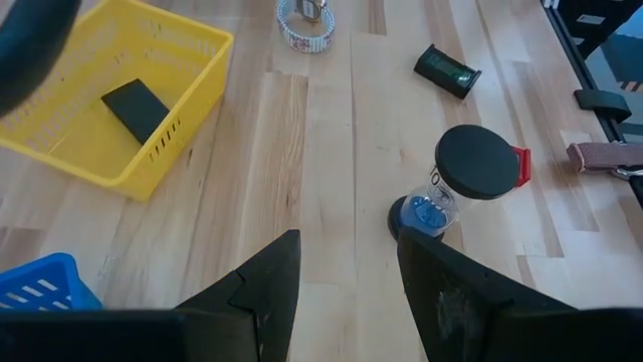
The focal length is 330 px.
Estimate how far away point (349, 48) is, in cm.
35.7
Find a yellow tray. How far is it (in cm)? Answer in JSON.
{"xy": [133, 41], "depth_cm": 28.9}
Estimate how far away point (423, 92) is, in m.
0.339
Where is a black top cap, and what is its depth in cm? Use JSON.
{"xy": [476, 160], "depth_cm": 17.8}
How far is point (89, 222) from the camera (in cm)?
23.4
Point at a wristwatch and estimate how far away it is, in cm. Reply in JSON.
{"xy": [295, 39], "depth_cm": 33.3}
